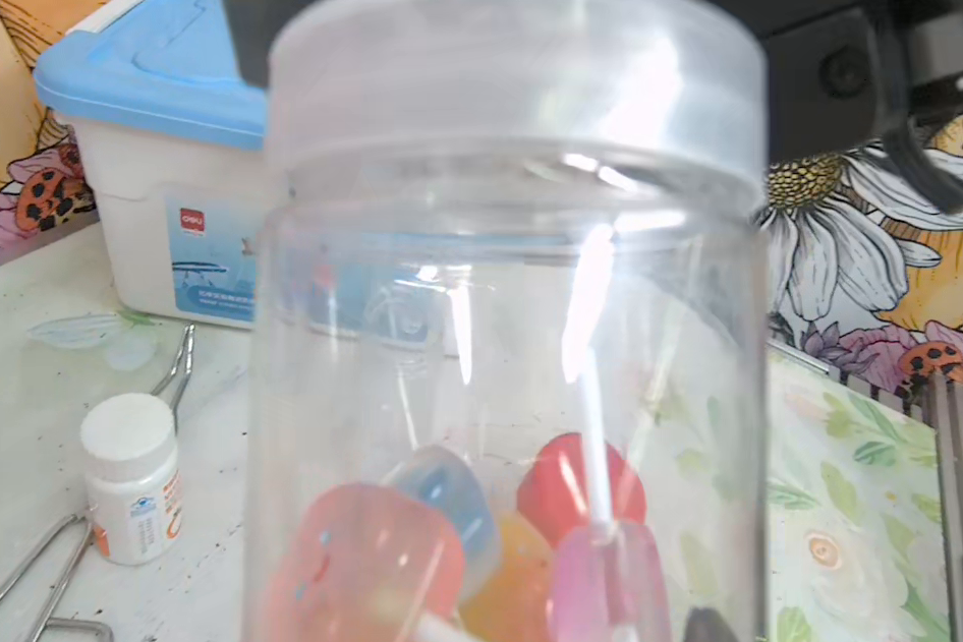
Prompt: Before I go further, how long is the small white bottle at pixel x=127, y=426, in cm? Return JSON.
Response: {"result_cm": 8.8}

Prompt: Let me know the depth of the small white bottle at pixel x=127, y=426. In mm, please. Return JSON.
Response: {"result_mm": 344}

